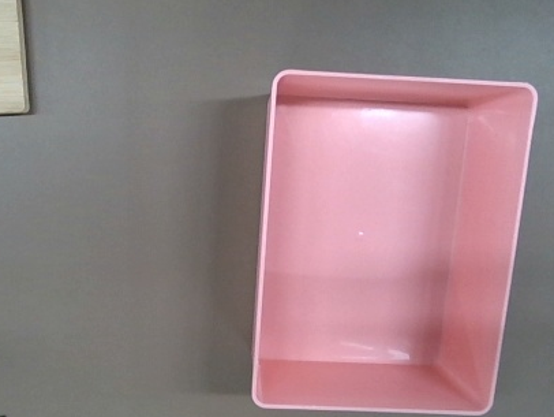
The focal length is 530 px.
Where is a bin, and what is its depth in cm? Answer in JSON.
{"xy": [378, 242], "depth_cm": 59.1}
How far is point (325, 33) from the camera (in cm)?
55.4
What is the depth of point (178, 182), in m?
0.580
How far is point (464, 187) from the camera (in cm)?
57.7
